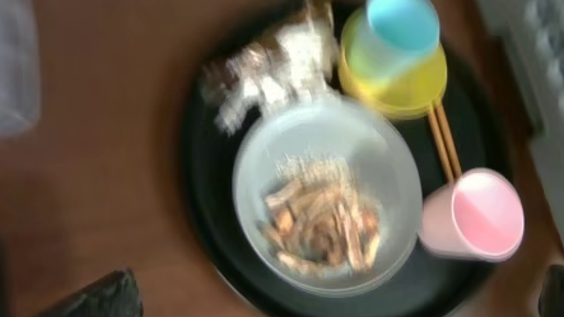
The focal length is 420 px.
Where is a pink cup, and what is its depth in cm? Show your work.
Location: (474, 210)
Edge pixels: (424, 209), (522, 217)
Apparent size = sqrt((522 - 424)**2 + (217 - 209)**2) = 98 px
Physical size ~ 9.0 cm
Distance = focal length * physical size / apparent size = 420 * 9.0 / 98 = 38.6 cm
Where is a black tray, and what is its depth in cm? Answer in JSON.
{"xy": [374, 316], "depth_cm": 38.2}
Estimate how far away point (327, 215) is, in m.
0.381
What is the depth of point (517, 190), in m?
0.498
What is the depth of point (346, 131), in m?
0.422
